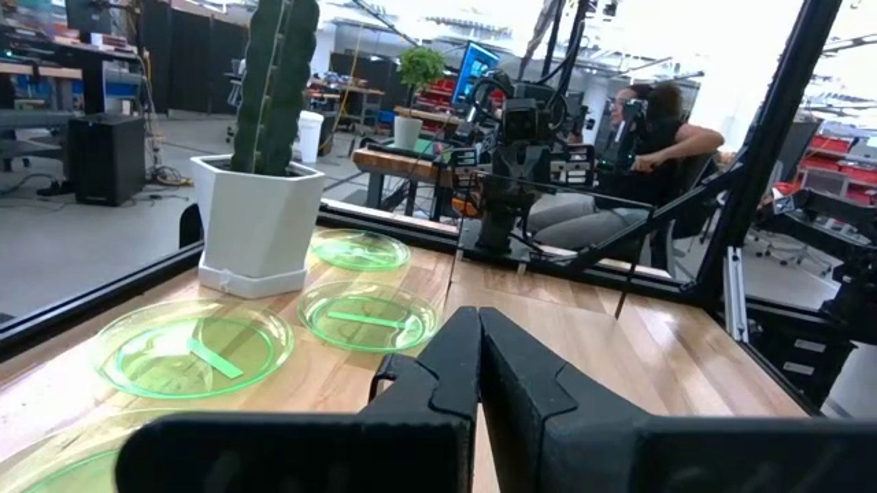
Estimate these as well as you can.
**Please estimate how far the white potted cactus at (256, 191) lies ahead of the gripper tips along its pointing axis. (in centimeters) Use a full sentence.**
Projected onto the approach axis, the distance from the fingertips to the white potted cactus at (256, 191) comes to 36 centimeters.

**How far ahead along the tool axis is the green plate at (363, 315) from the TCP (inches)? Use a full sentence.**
For the fingertips to be even with the green plate at (363, 315), the arm must advance 14 inches.

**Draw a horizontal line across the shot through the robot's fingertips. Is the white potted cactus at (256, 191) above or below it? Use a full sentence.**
In the shot, the white potted cactus at (256, 191) is above the robot's fingertips.

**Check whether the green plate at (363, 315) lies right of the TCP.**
no

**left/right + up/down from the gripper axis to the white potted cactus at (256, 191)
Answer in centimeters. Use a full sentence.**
To center the white potted cactus at (256, 191) on the tool axis, the gripper moves 21 centimeters left and 4 centimeters down.

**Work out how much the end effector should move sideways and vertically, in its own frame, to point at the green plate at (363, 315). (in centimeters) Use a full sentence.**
The alignment correction needed for the green plate at (363, 315) in the end effector's frame is 10 centimeters left and 19 centimeters down.

